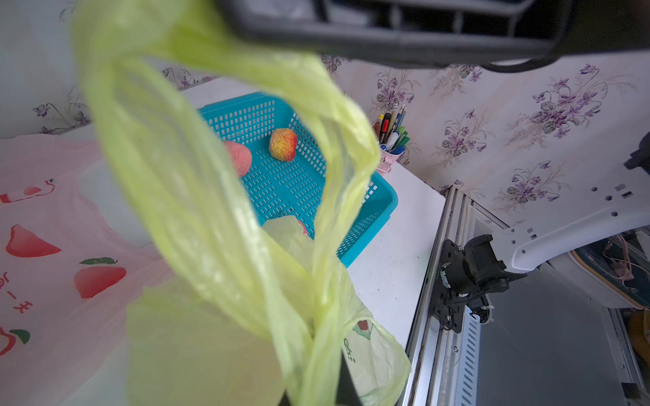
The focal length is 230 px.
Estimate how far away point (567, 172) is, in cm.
56.8
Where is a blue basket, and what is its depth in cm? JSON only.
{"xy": [283, 186], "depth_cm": 49.6}
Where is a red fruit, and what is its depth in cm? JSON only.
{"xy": [95, 278], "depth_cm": 31.1}
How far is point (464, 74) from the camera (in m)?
0.564
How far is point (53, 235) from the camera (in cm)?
32.2
